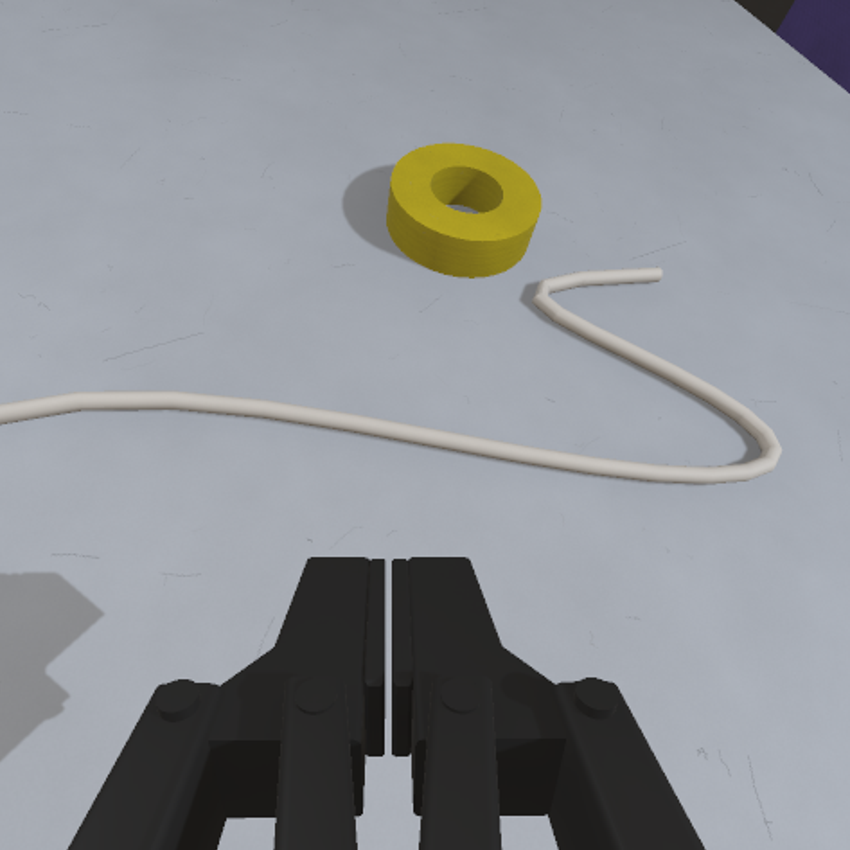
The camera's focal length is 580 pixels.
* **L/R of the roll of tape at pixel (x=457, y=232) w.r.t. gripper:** Right.
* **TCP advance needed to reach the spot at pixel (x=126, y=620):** 5.2 centimeters.
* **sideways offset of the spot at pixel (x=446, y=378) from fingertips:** Right by 2.2 centimeters.
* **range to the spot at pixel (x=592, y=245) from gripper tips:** 23.6 centimeters.
